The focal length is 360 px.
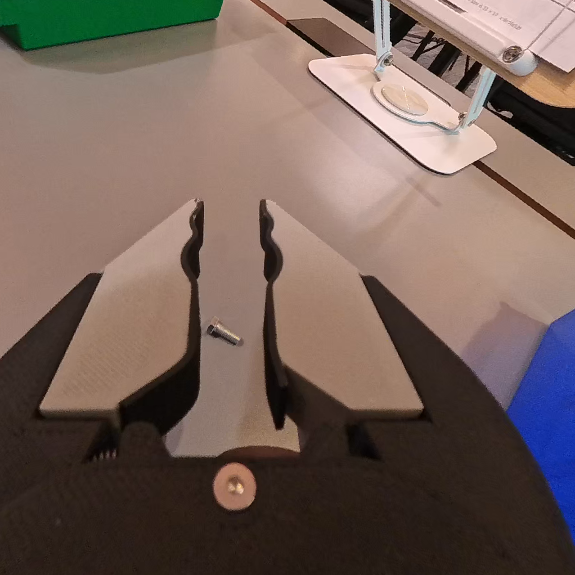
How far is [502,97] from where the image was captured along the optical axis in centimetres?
164.3

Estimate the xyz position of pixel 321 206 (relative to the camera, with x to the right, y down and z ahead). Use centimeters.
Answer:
(2.6, -7.1, 30.7)

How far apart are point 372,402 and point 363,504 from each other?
19mm

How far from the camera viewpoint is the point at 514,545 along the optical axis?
58 millimetres

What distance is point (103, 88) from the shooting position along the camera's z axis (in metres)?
0.283

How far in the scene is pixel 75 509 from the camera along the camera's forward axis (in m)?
0.048

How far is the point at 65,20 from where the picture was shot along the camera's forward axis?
0.274m

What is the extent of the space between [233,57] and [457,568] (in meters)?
0.467

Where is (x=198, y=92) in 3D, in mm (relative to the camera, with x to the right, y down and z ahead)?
(-90, -198, 331)

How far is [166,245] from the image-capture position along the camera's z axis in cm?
10.0

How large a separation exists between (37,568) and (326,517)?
3.5cm

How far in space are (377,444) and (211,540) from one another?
0.097ft

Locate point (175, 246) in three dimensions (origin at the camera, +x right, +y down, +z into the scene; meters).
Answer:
(-0.033, -0.012, 0.100)

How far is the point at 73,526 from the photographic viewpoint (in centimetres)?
4.7

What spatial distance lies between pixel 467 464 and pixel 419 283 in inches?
9.74

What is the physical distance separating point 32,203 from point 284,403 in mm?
220

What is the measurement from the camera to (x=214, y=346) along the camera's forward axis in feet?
0.686

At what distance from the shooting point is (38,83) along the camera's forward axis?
25.7 cm
